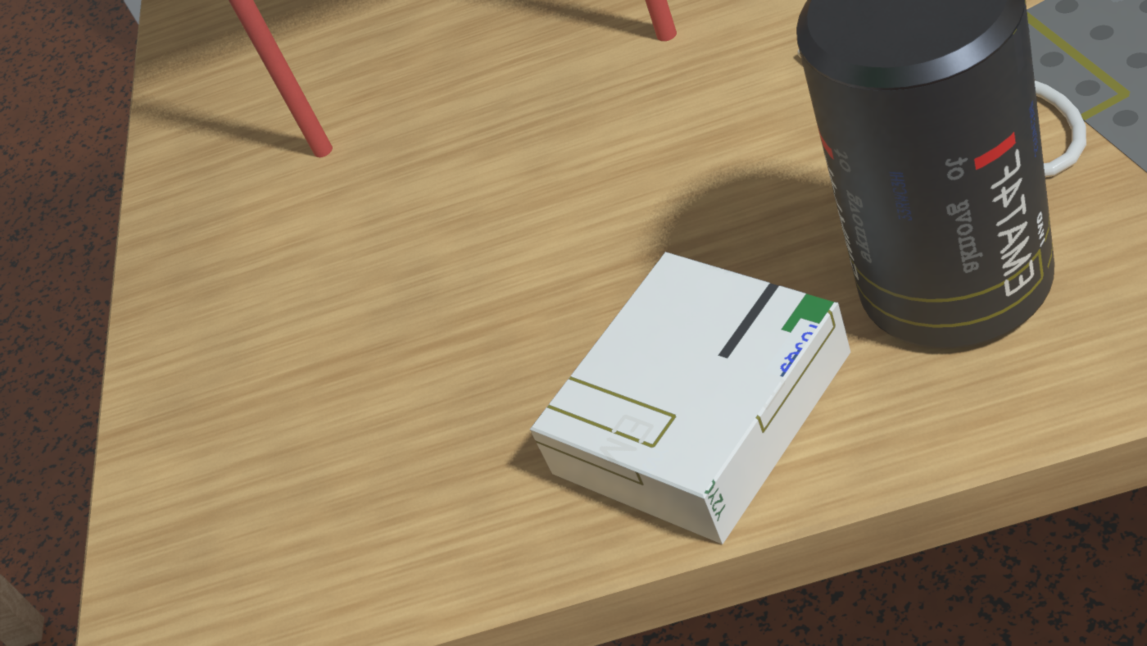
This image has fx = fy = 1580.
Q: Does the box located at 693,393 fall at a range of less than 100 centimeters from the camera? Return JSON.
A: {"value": true}
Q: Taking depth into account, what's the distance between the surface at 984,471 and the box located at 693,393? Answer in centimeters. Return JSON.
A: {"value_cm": 9.4}
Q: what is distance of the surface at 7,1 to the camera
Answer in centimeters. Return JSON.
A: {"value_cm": 287.8}
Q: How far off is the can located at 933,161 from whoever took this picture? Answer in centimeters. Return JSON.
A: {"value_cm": 46.1}
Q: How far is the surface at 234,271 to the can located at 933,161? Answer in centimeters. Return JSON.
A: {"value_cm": 32.1}
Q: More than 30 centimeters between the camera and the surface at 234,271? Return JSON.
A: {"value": true}
